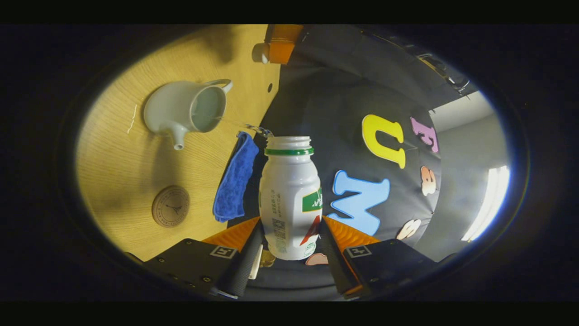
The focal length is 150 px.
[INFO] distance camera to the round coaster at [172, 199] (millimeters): 164
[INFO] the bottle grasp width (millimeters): 51
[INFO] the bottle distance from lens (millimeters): 105
